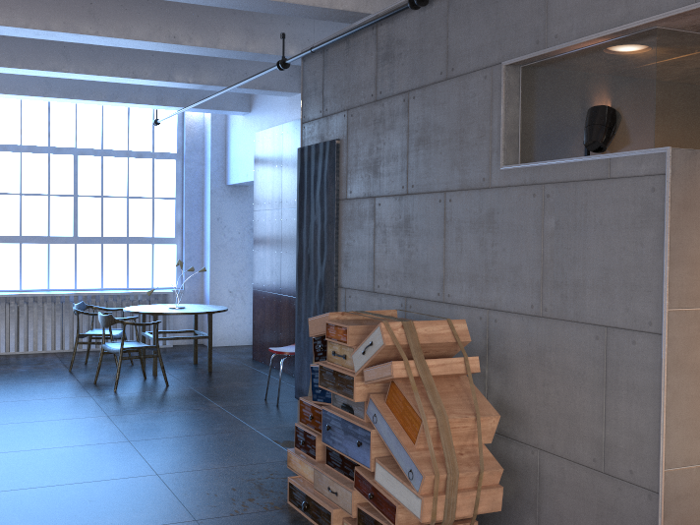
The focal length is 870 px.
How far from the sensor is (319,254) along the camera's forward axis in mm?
7206

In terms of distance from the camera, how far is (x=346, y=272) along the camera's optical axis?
680 centimetres

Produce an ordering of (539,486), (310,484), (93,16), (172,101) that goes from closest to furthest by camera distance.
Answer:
1. (539,486)
2. (310,484)
3. (93,16)
4. (172,101)

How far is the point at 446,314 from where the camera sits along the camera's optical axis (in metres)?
5.41

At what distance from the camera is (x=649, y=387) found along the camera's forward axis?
383 cm

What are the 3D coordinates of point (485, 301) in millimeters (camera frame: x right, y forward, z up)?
(782, 5020, -225)

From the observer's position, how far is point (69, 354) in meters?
12.5

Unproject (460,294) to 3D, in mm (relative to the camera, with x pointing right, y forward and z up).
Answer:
(671, 5266, -194)

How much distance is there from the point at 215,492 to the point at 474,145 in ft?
9.48

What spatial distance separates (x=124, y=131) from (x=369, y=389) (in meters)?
9.60

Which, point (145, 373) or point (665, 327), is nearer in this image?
point (665, 327)

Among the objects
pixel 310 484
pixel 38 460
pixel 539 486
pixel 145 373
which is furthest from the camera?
pixel 145 373

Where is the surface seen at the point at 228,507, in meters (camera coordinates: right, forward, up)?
(-0.77, 5.57, -1.56)

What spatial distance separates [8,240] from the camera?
12702 mm

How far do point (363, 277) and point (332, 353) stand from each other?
1.48 m

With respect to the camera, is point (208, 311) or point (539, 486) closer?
point (539, 486)

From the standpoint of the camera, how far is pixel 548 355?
4488mm

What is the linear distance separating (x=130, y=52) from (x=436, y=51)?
17.2ft

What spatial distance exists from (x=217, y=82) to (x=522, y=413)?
6663mm

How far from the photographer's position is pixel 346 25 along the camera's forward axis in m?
8.64

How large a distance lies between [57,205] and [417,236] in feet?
28.5

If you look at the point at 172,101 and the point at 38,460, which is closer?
the point at 38,460

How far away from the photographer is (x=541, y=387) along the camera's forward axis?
4.54 metres
